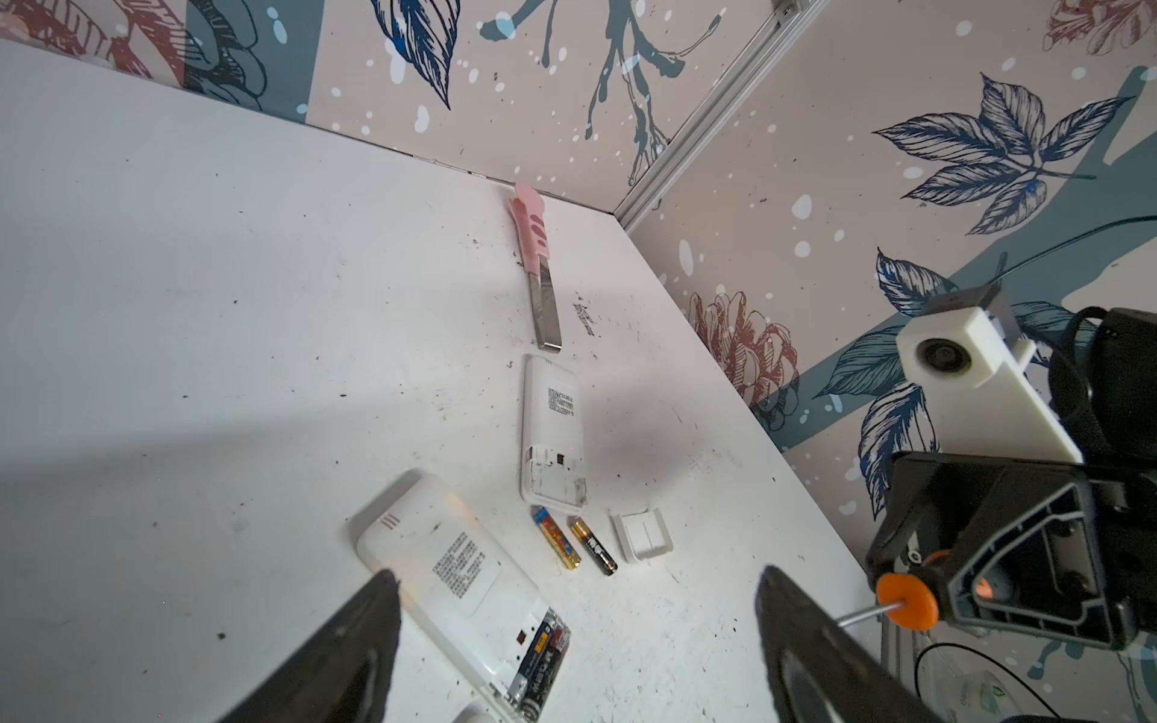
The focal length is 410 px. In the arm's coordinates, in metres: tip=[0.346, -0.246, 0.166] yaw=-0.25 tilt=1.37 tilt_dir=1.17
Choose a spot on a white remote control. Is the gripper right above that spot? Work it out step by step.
White remote control: at (451, 564)
Going straight down, the gripper lands at: (360, 713)
Offset right in the image ≈ 0.020 m
Offset up in the image ≈ 0.057 m
Image right, in the arm's axes = (cos(yaw), sin(yaw)) = (cos(-0.25), sin(-0.25)) = (0.969, -0.247)
Image up, in the arm's axes = (-sin(yaw), cos(yaw)) = (0.247, 0.969)
Move = offset right × image right + offset up × image up = 0.020 × (0.969, -0.247) + 0.057 × (0.247, 0.969) = (0.033, 0.050) m
Goal = tip + move = (0.346, -0.246) + (0.033, 0.050) = (0.379, -0.196) m
Length of the move = √(0.033² + 0.050²) = 0.060 m
Lined up (within 0.02 m)? 0.060 ≥ 0.02, so no
